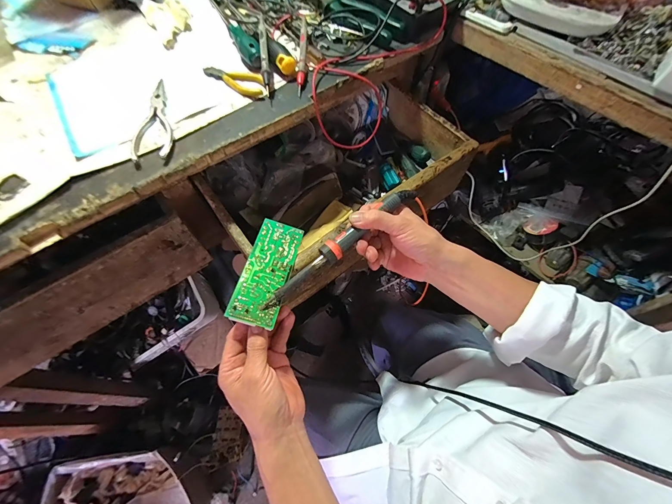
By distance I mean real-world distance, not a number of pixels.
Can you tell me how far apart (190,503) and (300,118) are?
893 mm

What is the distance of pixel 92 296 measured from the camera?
1.352 ft

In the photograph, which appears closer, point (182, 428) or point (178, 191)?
point (178, 191)

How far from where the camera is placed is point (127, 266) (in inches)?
16.20

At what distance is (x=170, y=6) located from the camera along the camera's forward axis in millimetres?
465

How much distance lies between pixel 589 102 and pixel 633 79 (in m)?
0.047

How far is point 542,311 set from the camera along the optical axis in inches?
13.47

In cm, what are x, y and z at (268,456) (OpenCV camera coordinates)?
(-6.7, 20.3, 30.0)

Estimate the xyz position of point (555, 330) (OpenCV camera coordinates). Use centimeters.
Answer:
(24.1, 8.6, 33.3)

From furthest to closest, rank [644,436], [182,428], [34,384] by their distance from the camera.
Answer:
[182,428], [34,384], [644,436]

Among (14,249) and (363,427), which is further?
(363,427)

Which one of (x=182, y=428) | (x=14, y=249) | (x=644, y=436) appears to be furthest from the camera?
(x=182, y=428)

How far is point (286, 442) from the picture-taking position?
12.32 inches

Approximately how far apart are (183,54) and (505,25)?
49.3 cm

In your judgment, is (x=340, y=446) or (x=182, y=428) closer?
(x=340, y=446)

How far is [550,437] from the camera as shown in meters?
0.267

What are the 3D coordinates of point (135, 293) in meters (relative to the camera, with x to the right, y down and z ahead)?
(-0.306, 0.063, 0.459)

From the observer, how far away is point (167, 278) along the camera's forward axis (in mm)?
483

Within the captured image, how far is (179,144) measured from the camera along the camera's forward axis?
0.370 meters

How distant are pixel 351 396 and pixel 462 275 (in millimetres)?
315

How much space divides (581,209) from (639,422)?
0.634 metres

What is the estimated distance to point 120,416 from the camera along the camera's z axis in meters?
0.881

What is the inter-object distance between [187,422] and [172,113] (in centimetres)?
84.9
